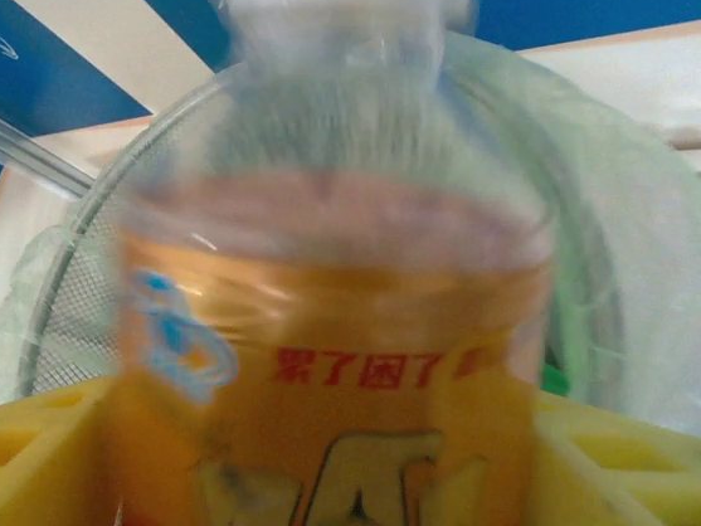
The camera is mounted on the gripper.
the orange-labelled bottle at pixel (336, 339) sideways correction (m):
right 0.004
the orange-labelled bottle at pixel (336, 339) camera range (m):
0.065
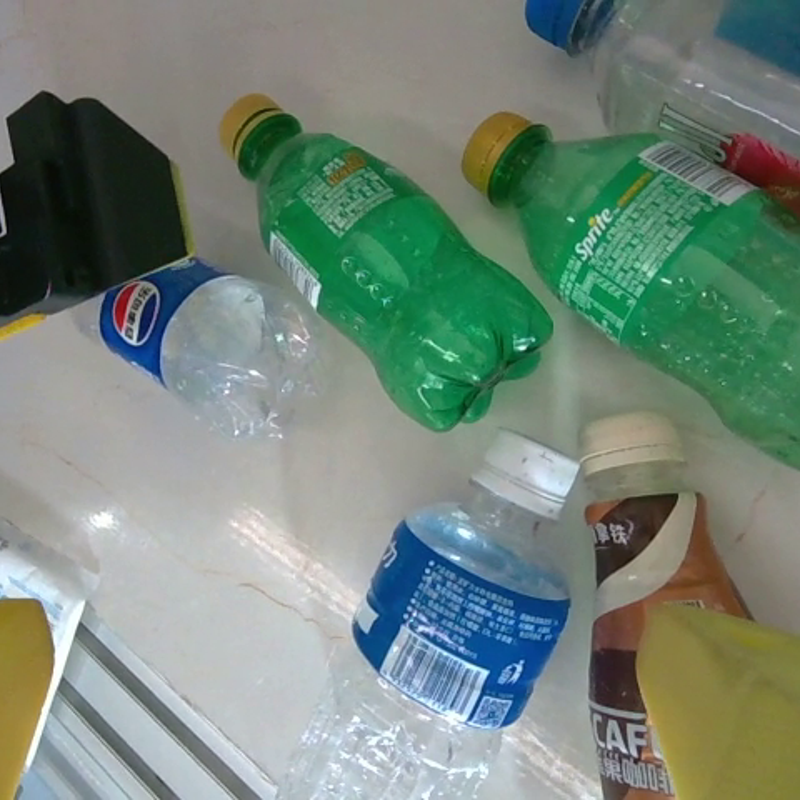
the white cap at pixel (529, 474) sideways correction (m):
right 0.060
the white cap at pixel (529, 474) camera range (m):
0.214
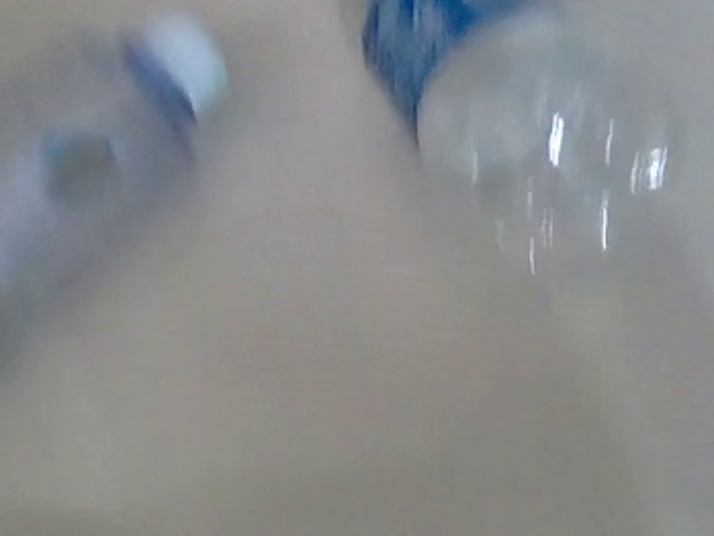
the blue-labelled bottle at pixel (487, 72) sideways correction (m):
right 0.040
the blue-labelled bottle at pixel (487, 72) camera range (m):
0.202
